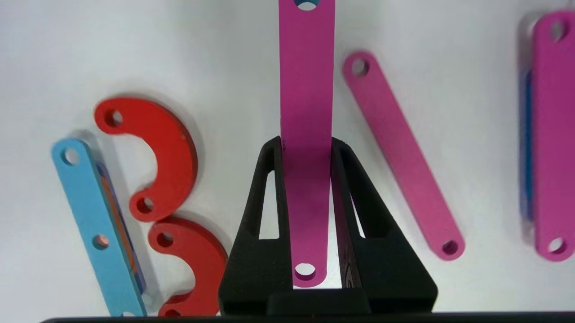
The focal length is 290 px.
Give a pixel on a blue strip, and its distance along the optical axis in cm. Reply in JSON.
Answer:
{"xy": [97, 229], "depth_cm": 16.1}

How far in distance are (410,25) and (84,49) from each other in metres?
0.174

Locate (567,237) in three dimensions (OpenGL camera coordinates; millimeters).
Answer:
(154, -43, -157)

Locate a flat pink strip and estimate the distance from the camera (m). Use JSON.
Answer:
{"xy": [307, 89], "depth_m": 0.114}

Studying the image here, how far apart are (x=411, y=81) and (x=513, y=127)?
6.2cm

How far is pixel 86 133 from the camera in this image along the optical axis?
0.164 metres

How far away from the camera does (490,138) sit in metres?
0.158

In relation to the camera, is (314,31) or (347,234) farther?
(314,31)

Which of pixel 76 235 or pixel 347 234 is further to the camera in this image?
pixel 76 235

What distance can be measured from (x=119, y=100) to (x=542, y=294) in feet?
0.883

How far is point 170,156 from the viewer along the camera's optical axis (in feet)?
0.515

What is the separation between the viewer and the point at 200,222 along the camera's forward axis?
171 millimetres

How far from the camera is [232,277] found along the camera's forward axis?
0.231ft

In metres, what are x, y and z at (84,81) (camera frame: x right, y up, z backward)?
(-0.111, 0.043, -0.159)

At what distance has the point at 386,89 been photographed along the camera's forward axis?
149 millimetres

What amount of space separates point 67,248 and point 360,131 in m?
0.190

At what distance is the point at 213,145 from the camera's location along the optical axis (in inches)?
6.42

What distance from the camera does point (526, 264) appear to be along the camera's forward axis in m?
0.171

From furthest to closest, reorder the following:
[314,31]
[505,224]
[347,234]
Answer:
1. [505,224]
2. [314,31]
3. [347,234]
